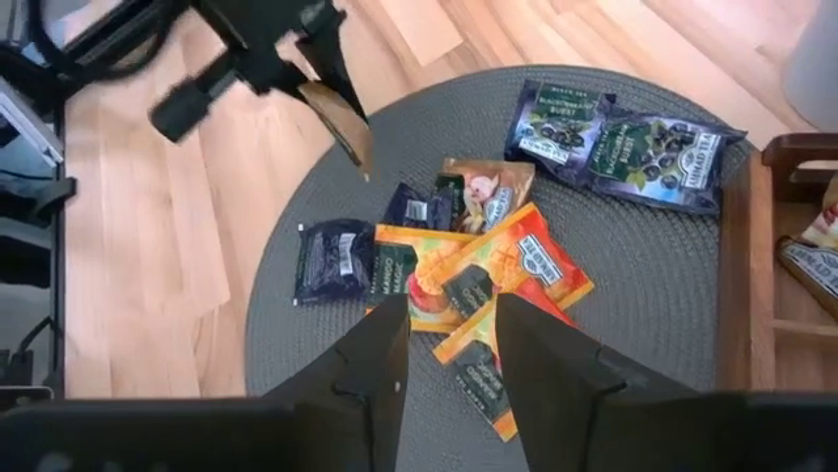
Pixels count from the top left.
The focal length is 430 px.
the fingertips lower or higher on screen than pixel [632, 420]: higher
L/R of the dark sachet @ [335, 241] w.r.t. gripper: left
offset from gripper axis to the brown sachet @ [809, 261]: right by 0.173 metres, down by 0.023 metres
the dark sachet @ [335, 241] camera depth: 0.325 metres
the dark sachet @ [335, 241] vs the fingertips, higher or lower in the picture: higher
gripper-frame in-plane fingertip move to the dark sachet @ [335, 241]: left by 0.072 metres, down by 0.061 metres
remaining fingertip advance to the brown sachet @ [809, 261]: 0.084 metres
